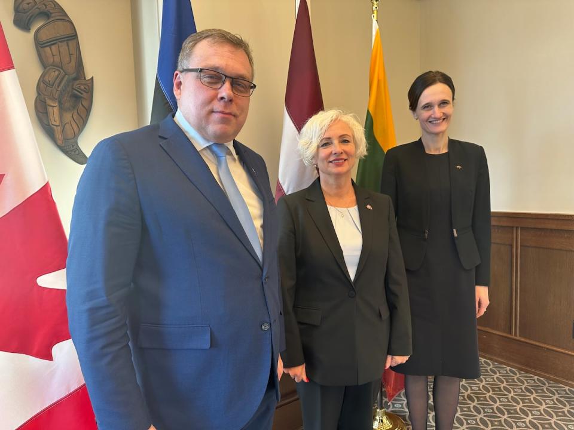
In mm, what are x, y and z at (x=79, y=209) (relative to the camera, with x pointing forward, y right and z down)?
(784, -423, -10)

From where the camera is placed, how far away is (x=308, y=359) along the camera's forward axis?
4.70 feet

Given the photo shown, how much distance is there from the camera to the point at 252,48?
2.11 meters

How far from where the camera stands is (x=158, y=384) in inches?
35.1

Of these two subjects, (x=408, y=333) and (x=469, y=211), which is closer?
(x=408, y=333)

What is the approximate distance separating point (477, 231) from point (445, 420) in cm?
93

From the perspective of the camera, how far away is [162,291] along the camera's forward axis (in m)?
0.87

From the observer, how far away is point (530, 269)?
9.52ft

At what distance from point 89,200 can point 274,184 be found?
157cm

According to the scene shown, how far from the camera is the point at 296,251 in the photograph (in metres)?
1.44

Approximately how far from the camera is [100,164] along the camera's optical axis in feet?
2.65

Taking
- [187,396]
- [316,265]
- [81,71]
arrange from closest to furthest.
[187,396] < [316,265] < [81,71]

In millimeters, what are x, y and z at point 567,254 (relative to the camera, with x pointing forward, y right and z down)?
(2697, 1965, 274)

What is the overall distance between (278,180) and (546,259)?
2124 millimetres

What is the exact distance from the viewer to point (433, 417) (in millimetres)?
2336

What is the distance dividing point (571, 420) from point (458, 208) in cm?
161

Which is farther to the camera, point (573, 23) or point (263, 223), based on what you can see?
point (573, 23)

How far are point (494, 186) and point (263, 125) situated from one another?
2.04m

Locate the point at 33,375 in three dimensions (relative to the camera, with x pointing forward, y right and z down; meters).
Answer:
(1.23, -0.81, 0.52)

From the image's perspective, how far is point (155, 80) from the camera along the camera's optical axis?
1834 millimetres

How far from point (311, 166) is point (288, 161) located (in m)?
0.14

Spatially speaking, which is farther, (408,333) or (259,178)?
(408,333)

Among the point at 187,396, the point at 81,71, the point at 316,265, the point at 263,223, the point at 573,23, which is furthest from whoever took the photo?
the point at 573,23
